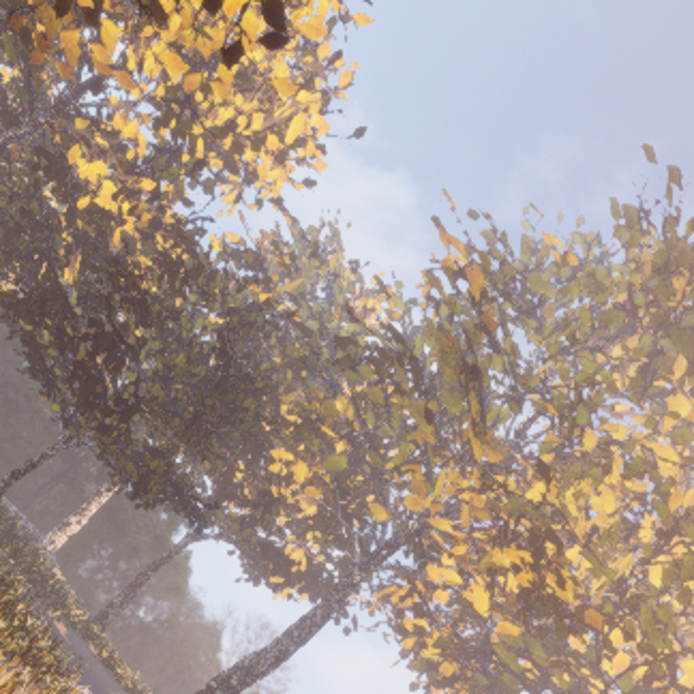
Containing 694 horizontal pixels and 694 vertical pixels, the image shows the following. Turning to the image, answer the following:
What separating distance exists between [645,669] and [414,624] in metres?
8.78

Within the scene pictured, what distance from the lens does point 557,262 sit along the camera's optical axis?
41493mm

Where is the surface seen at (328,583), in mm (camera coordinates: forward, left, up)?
(45136, 1583, -15522)

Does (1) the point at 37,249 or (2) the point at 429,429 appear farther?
(1) the point at 37,249

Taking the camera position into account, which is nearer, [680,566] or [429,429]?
[680,566]

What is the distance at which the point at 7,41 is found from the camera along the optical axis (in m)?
31.7

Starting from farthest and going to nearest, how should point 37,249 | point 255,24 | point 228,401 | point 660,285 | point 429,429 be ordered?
1. point 660,285
2. point 37,249
3. point 228,401
4. point 429,429
5. point 255,24

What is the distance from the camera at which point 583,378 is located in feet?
96.8

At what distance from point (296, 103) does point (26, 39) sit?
50.8 feet

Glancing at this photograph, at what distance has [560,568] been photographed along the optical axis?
29.4m

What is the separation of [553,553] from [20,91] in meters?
34.5

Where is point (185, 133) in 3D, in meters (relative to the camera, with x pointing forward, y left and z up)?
(32.35, 8.00, 10.27)

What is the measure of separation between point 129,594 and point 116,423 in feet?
75.0

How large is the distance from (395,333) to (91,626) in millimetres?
28119

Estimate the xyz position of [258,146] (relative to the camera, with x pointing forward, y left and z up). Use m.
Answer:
(42.16, 5.81, 12.31)

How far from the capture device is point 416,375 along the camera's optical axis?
29.6m

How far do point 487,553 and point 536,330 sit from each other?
13693 millimetres

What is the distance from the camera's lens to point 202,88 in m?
31.4

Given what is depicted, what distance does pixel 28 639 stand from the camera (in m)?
22.5

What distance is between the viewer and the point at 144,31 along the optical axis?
62.2 ft

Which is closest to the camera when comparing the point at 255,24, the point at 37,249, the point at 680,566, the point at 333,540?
the point at 255,24

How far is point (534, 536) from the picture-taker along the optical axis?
29.2m

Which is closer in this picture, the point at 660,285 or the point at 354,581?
the point at 354,581
